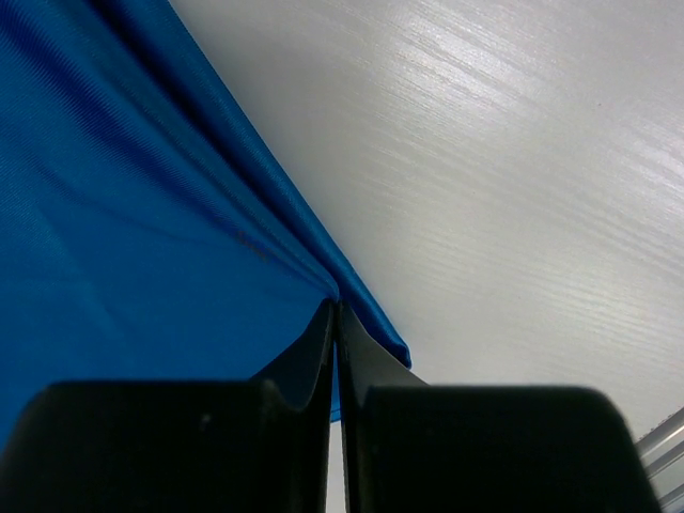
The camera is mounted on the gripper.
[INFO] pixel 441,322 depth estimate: 16 centimetres.
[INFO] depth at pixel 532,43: 11 centimetres.
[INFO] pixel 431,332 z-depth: 17 centimetres.
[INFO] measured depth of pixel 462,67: 11 centimetres.
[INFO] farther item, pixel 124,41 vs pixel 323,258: Pixel 323,258.
